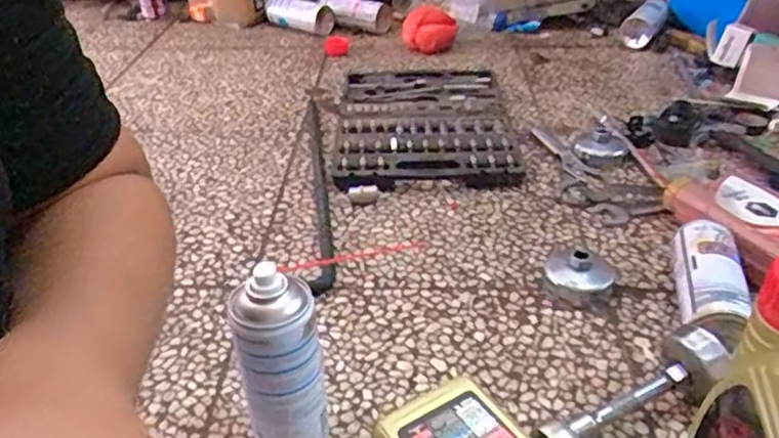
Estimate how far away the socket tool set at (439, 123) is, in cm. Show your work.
Edge pixels: (331, 154), (520, 150)
Real size ≈ 29.9 cm
Size in pixels = √((520 − 331)² + (154 − 150)²) = 189 px
Focal length ≈ 660 px
Distance = focal length × real size ÷ size in pixels = 660 × 29.9 ÷ 189 = 104.4 cm
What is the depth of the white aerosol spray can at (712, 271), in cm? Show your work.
Edge pixels: (698, 219), (698, 319)
Real size ≈ 10.4 cm
Size in pixels = 319 − 219 = 100 px
Distance = focal length × real size ÷ size in pixels = 660 × 10.4 ÷ 100 = 68.6 cm
